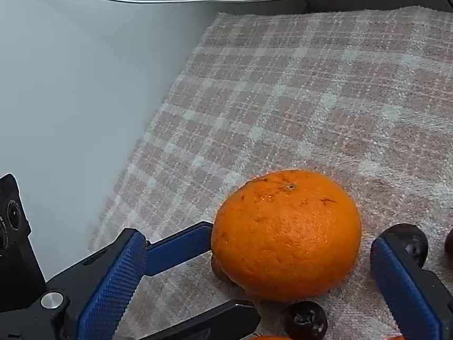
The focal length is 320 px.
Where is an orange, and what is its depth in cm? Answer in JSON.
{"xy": [285, 237], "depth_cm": 12.9}
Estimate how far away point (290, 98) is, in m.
0.241
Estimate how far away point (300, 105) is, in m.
0.231
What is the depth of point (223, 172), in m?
0.252
